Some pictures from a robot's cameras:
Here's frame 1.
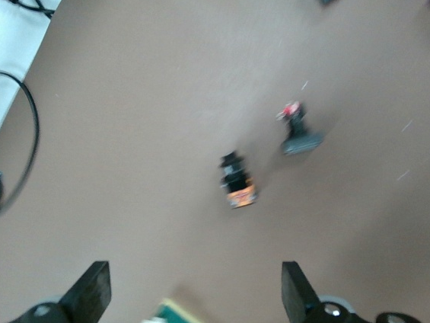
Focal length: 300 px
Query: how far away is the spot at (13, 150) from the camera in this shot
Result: approx. 48.8 centimeters
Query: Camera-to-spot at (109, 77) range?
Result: approx. 43.9 centimeters
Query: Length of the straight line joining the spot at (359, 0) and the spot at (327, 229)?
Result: approx. 30.9 centimeters
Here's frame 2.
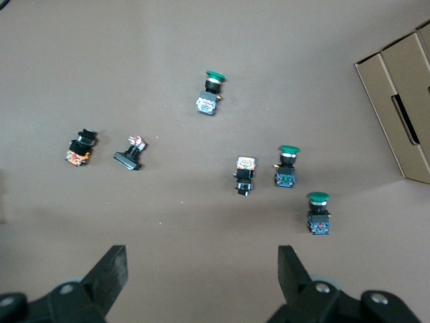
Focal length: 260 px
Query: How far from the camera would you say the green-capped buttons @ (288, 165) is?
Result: approx. 50.1 centimeters
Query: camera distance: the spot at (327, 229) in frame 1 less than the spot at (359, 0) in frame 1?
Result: no
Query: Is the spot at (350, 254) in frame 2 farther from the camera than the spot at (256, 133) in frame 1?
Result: yes
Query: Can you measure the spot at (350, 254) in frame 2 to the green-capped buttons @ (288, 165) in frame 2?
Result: approx. 22.7 centimeters
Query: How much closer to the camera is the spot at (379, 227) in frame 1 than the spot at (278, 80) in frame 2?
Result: 8.1 centimeters
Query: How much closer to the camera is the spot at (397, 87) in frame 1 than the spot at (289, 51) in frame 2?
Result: 11.0 centimeters
